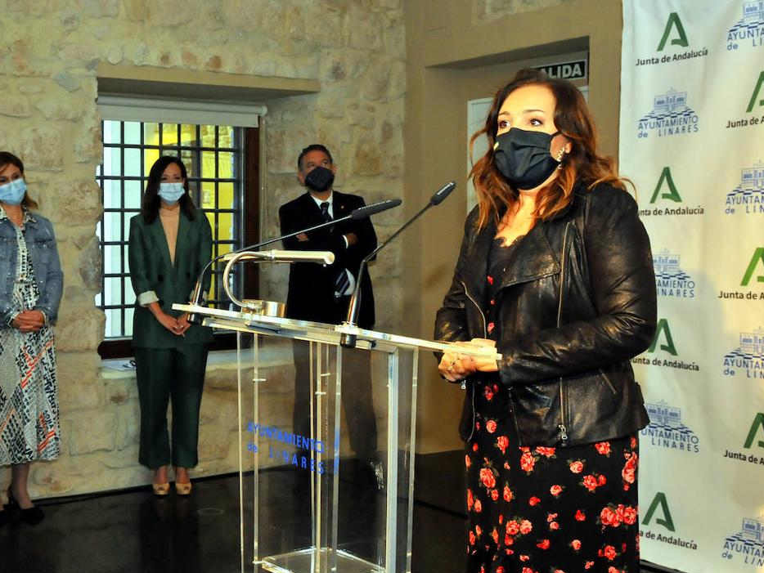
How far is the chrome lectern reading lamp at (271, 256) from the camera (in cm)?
224.7
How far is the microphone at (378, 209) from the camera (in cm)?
223.0
